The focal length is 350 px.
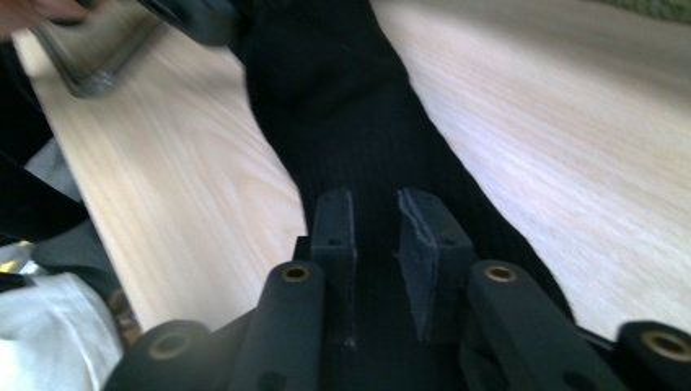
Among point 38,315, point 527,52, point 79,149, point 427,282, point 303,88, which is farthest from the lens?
point 38,315

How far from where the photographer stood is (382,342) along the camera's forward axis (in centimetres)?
8.6

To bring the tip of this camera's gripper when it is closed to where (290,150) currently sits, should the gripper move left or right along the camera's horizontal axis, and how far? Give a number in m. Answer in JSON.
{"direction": "left", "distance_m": 0.030}

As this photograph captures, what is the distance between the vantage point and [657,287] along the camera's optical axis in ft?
0.286

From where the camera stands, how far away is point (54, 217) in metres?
0.408

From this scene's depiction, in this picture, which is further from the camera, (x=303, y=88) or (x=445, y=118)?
(x=303, y=88)

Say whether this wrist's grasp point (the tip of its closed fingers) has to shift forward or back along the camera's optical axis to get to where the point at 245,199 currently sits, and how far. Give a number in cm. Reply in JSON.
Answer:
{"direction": "forward", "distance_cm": 3.6}

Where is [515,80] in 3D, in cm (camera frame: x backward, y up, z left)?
(-12.0, 3.9, -5.9)

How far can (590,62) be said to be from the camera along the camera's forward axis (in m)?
0.112

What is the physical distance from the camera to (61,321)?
0.224 meters

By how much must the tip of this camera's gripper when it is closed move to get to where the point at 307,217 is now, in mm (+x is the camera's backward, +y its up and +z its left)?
(-7, 1, 21)

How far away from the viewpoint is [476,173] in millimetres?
111

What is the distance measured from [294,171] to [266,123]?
0.033 meters

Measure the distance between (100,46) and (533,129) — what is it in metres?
0.274

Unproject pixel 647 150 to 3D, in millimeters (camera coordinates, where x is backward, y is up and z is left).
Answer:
(-98, 12, -85)

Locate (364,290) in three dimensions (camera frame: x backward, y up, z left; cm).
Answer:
(-9.2, -2.5, -0.5)

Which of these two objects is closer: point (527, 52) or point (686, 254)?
point (686, 254)

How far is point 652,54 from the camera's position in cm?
10.6

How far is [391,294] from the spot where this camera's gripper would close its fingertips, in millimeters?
29

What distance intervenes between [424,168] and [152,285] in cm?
12.6

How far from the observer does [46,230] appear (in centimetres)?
40.7

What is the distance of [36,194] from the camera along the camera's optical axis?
389mm

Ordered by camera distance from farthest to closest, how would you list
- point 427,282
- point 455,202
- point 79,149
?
1. point 79,149
2. point 455,202
3. point 427,282

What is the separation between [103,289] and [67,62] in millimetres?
168

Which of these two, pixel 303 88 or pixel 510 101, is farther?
pixel 303 88

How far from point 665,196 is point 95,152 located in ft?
0.837

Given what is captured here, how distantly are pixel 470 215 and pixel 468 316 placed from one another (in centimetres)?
3.8
